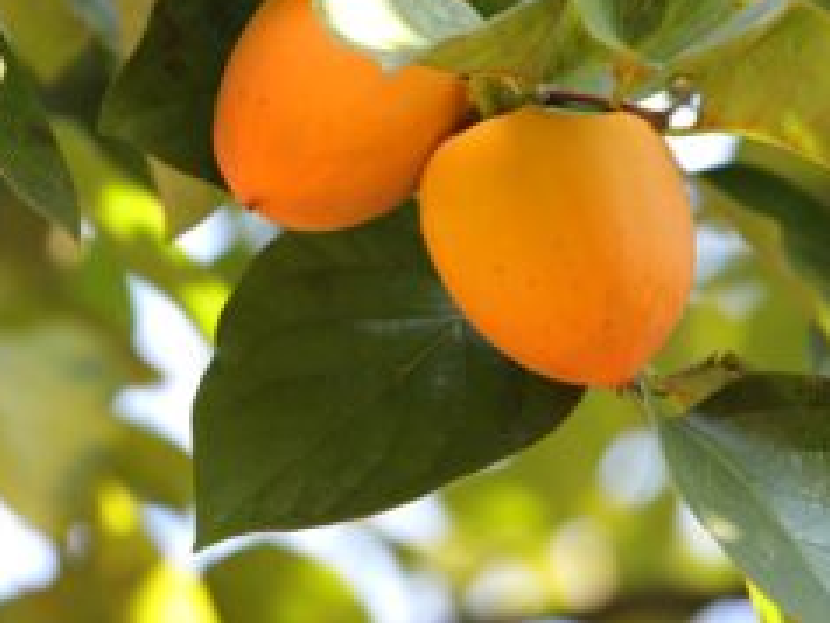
Between the green leaf at [351, 386] and the persimmon at [562, 239], which is nearer the lens?
=> The persimmon.
distance from the persimmon at [562, 239] to the persimmon stem at [604, 103] in cm? A rough figure will do.
=> Roughly 4 centimeters.
Give me the depth of the persimmon stem at [604, 103]. I need it in cm. A rough figure will do.
=> Roughly 99 centimeters.
The point at [751, 488] closer than 200 centimeters to the lens? Write 1 for yes and 0 for no.
=> 1
